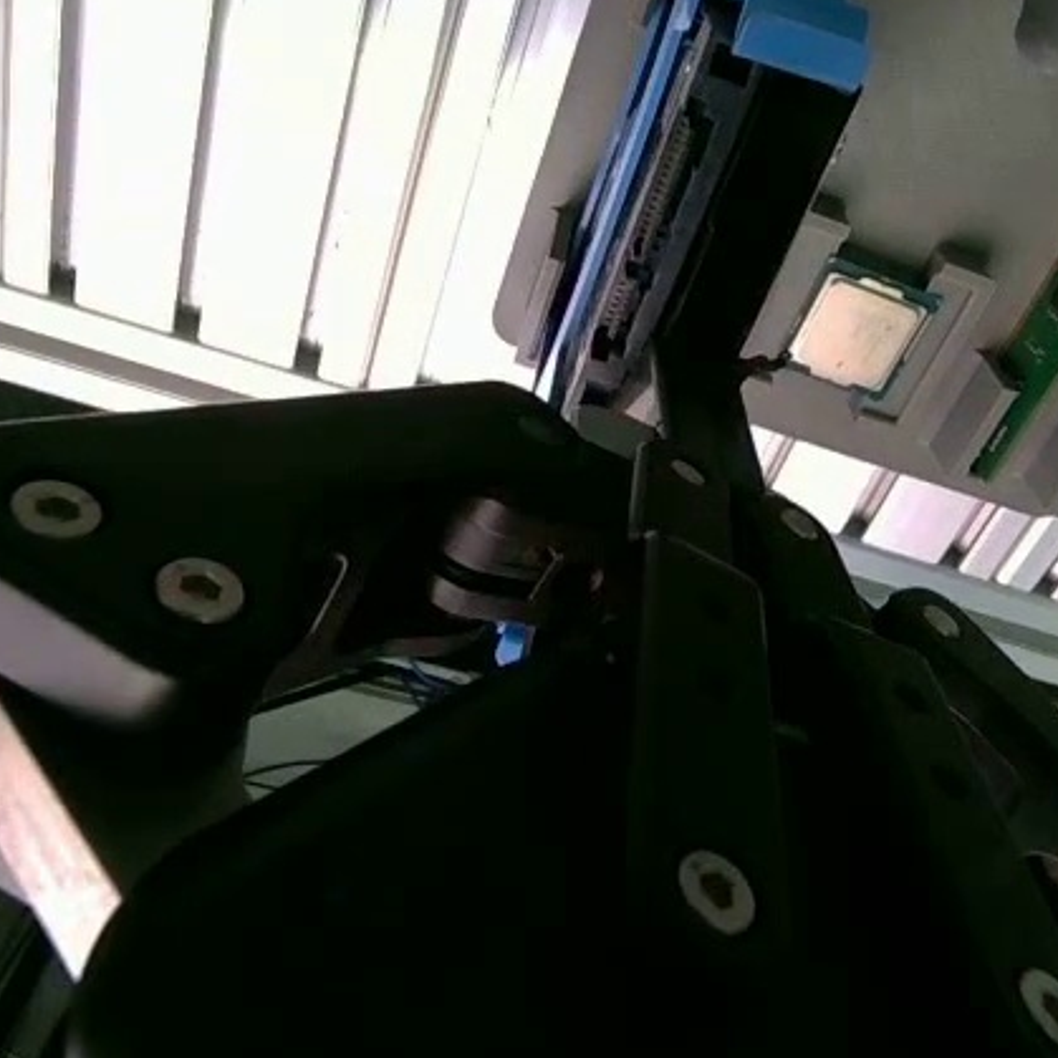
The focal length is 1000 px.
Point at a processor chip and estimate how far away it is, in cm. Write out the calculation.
Location: (862, 324)
Endpoints: (831, 382), (883, 284)
Size in the image = sqrt((883 - 831)^2 + (382 - 284)^2) = 111 px
True size ≈ 3.3 cm
Distance from the camera = focal length * true size / size in the image = 1000 * 3.3 / 111 = 29.7 cm
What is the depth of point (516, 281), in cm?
30.3
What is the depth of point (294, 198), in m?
0.298
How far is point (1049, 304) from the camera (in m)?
0.291
